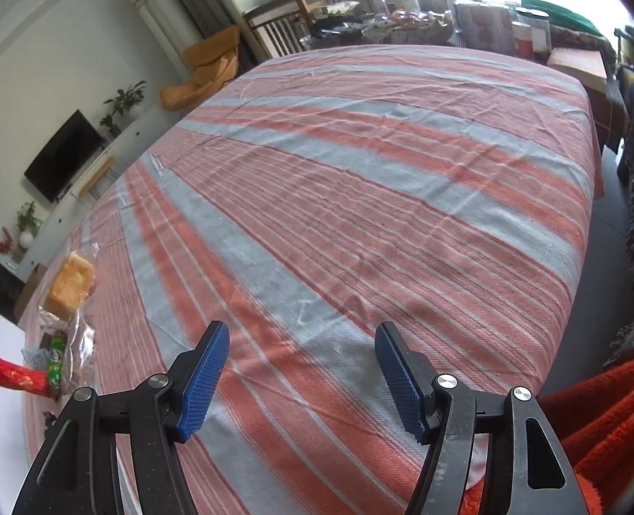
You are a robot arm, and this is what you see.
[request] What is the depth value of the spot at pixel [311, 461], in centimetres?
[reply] about 10.2 cm
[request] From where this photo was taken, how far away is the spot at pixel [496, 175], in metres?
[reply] about 0.154 m
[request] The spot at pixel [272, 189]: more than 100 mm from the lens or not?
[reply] yes
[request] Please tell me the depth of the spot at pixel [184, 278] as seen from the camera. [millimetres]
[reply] about 205 mm
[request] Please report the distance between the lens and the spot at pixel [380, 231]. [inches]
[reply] about 6.5 in
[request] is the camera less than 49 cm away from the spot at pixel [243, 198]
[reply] yes
